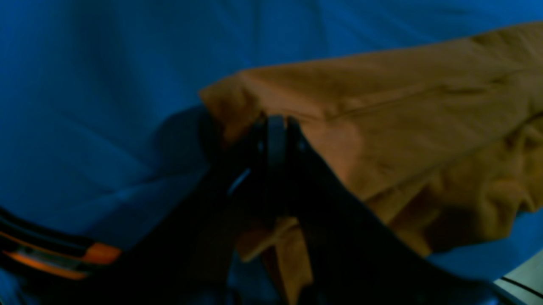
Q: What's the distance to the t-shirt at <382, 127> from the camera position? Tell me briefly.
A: Approximately 6.5 in.
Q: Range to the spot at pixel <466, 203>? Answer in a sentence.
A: The spot at pixel <466, 203> sits about 6.7 in away.
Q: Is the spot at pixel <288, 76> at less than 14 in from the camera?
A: yes
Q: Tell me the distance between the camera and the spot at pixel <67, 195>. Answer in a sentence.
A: It's about 6.3 in away.
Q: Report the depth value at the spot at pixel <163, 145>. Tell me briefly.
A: Estimated at 6.4 in.
